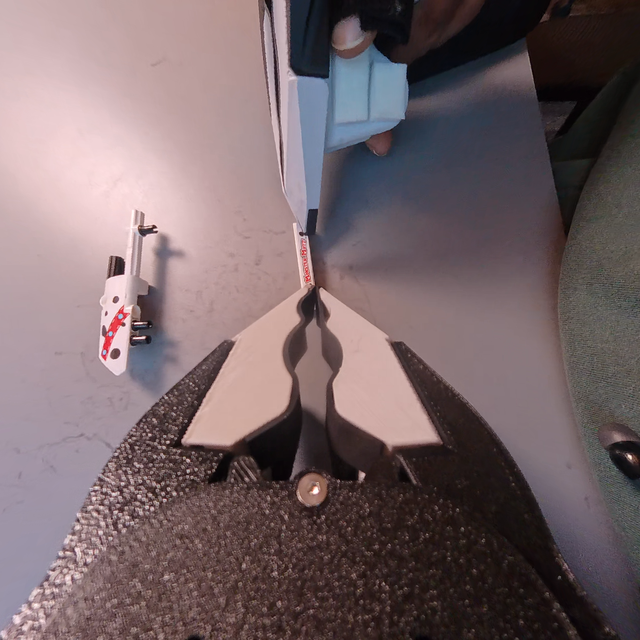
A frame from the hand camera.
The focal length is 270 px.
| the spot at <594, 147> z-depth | 16.4 cm |
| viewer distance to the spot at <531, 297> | 15.8 cm |
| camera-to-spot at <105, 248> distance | 16.8 cm |
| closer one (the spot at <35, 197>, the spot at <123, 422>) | the spot at <123, 422> |
